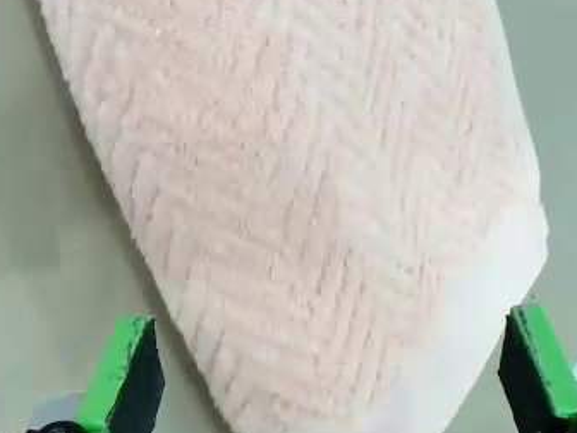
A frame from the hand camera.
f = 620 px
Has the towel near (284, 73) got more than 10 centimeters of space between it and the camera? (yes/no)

Yes.

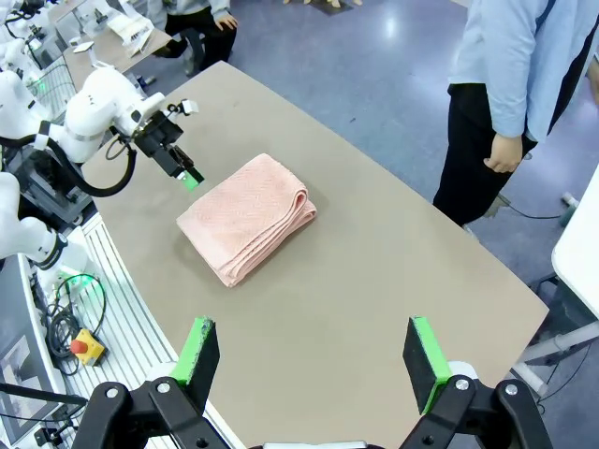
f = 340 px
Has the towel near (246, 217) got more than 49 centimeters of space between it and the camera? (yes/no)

Yes.

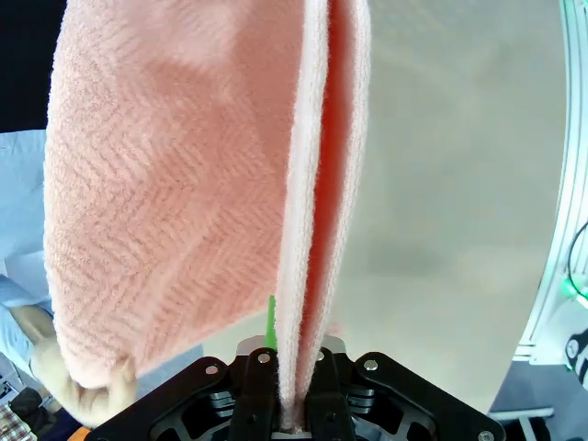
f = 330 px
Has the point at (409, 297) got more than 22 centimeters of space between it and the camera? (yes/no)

Yes.

